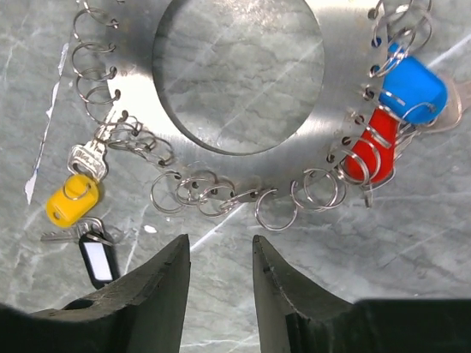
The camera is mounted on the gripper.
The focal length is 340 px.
Question: If the items were listed from top to bottom as they appear in the image, would the black-tagged key at pixel (x=98, y=261) come after the blue-tagged key at pixel (x=412, y=87)? Format: JSON
Answer: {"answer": "yes"}

Question: Is it wrong to say the red-tagged key at pixel (x=375, y=152) isn't to the left of the black-tagged key at pixel (x=98, y=261)? Format: JSON
Answer: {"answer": "no"}

Question: Of the two upright gridlines in a rule-of-thirds overlay, which one, left or right, is more distant from the yellow-tagged key at pixel (x=71, y=200)? Format: JSON
Answer: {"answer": "right"}

Question: If the yellow-tagged key at pixel (x=71, y=200) and the red-tagged key at pixel (x=375, y=152) were accidentally swapped, on which side of the red-tagged key at pixel (x=375, y=152) would the yellow-tagged key at pixel (x=71, y=200) then be, right or left? Format: JSON
Answer: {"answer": "right"}

Question: If crop_x is updated from the blue-tagged key at pixel (x=412, y=87)'s center x to the black-tagged key at pixel (x=98, y=261)'s center x, does the crop move toward the left or right? Format: JSON
Answer: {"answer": "left"}

